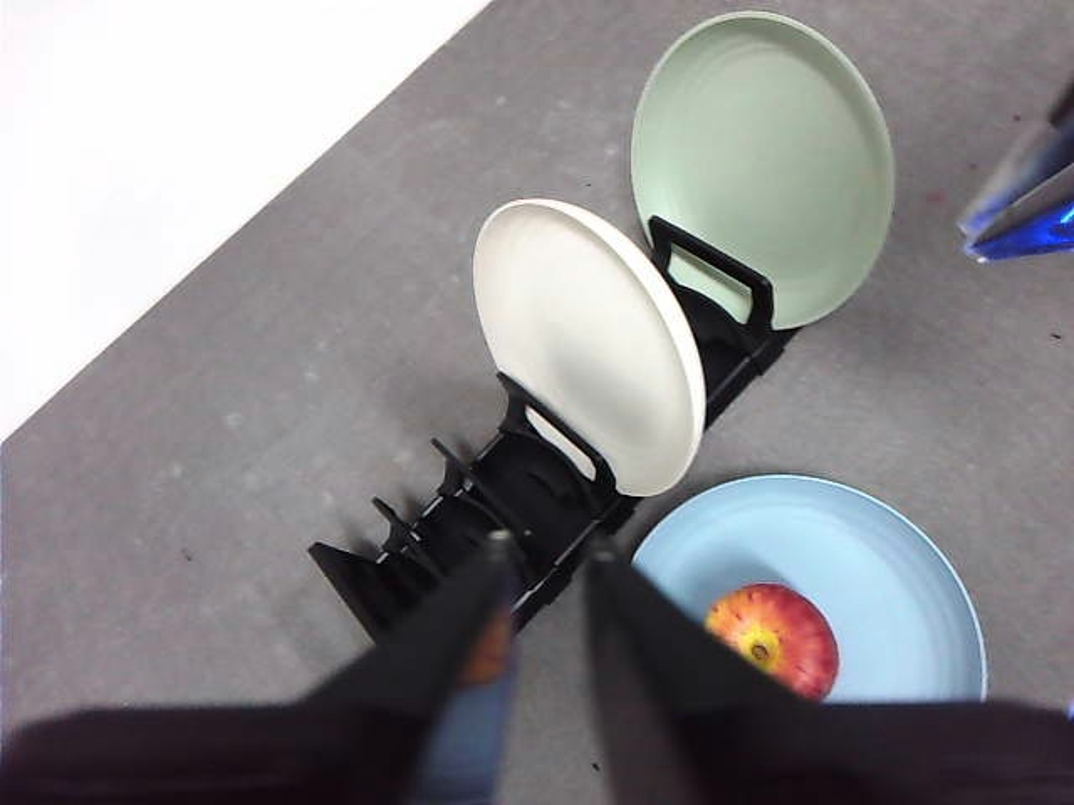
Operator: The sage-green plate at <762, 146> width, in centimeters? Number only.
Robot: 18.4
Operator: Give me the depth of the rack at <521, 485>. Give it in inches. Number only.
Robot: 21.3
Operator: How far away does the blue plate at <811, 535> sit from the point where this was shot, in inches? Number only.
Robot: 18.4
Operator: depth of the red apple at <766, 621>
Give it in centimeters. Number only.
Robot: 39.8
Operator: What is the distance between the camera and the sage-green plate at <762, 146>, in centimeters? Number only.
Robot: 49.2
